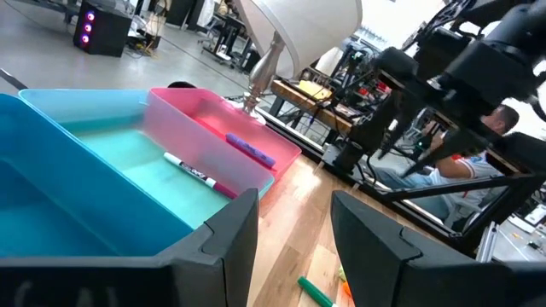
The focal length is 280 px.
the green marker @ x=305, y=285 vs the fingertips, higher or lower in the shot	lower
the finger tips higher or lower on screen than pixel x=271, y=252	higher
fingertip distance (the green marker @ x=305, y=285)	10.1 inches
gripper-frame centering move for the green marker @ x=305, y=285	1.0 inches to the right, 7.9 inches down
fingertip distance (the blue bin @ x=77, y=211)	9.9 inches
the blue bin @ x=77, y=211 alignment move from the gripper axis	7.8 inches to the left, 3.3 inches down
